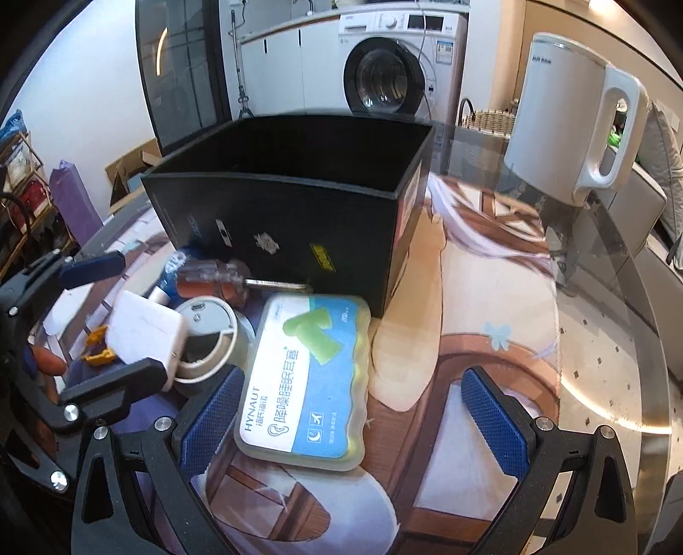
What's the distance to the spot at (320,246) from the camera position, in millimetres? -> Around 116 mm.
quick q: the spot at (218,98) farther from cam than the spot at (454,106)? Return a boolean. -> True
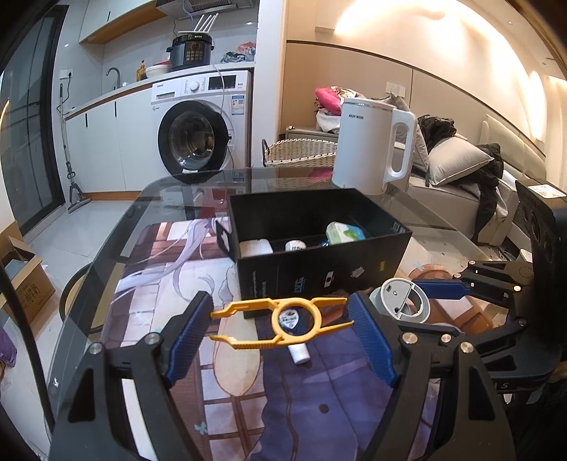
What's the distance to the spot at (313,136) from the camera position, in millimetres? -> Around 1258 mm.
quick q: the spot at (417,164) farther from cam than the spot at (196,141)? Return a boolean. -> False
